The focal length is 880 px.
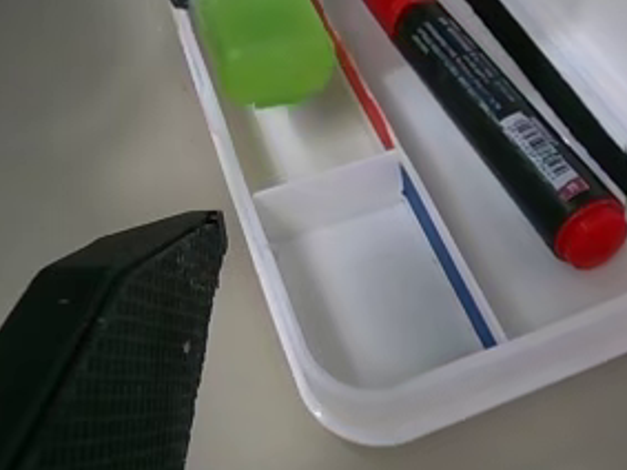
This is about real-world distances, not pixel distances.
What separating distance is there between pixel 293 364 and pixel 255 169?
6.1cm

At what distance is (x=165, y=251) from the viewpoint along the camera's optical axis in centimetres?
8.6

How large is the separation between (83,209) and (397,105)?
0.076 meters

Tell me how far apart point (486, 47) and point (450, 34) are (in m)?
0.019

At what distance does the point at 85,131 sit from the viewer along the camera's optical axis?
0.732 feet

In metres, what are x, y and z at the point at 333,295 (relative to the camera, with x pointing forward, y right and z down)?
(0.180, 0.004, 0.012)

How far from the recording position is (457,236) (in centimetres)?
18.5

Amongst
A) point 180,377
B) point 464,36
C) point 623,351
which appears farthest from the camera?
point 464,36

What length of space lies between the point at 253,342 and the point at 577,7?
0.347ft

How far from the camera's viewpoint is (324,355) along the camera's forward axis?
171 millimetres

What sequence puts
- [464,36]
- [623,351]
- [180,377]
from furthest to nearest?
[464,36] > [623,351] > [180,377]

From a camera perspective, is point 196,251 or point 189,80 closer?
point 196,251

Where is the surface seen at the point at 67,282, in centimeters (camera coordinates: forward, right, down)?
(7.8, -2.0, 0.4)

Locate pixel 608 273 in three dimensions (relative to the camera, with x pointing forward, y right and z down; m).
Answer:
(0.171, 0.060, 0.008)

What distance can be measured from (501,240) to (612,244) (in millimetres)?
25

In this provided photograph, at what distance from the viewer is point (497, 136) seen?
18.4 centimetres

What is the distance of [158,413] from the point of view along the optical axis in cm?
8.3

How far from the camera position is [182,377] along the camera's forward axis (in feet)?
0.299

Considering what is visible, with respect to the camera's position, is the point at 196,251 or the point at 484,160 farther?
the point at 484,160

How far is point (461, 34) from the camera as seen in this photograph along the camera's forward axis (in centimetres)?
20.6

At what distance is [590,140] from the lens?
7.47 inches

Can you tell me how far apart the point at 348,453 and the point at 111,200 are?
0.085 metres
